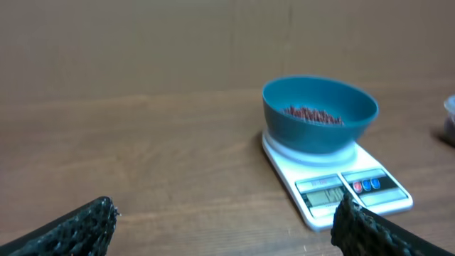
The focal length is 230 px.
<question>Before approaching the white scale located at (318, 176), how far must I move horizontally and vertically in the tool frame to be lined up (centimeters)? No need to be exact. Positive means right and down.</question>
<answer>[12, 12]</answer>
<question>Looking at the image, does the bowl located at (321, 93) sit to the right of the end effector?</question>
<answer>Yes</answer>
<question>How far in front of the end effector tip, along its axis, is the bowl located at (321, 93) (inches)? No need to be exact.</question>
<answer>13</answer>
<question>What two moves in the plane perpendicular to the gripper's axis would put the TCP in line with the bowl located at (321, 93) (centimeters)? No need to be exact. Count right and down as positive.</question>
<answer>[17, 5]</answer>
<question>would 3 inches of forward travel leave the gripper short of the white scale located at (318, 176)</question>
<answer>Yes</answer>
